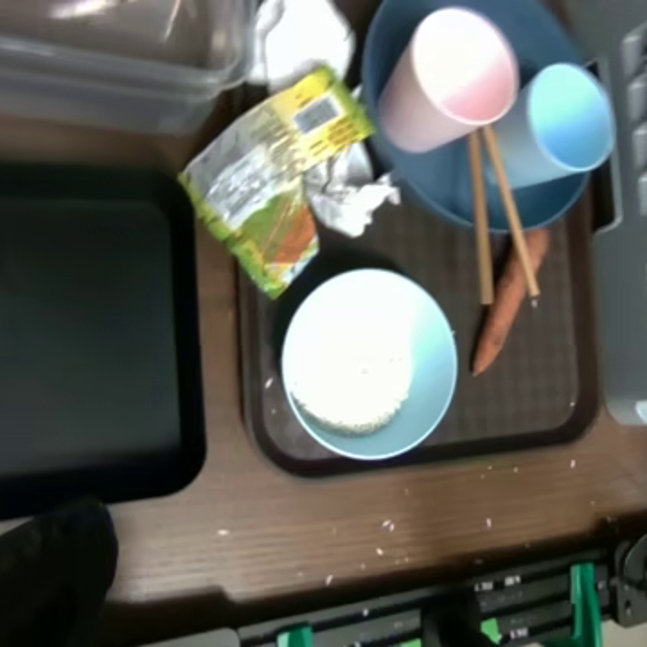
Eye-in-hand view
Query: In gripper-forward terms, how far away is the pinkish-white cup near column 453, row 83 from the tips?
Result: about 35.1 centimetres
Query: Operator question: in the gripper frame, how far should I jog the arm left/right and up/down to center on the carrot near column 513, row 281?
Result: 9.9 centimetres right, then 9.5 centimetres down
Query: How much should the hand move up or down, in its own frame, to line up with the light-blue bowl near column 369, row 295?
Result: 8.4 centimetres down
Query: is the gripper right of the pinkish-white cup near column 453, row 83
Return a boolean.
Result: false
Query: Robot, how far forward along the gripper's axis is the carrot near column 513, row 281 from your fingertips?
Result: about 34.6 centimetres
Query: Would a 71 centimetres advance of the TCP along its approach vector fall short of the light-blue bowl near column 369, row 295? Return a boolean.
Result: false
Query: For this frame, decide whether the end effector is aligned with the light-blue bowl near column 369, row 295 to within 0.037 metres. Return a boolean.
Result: false
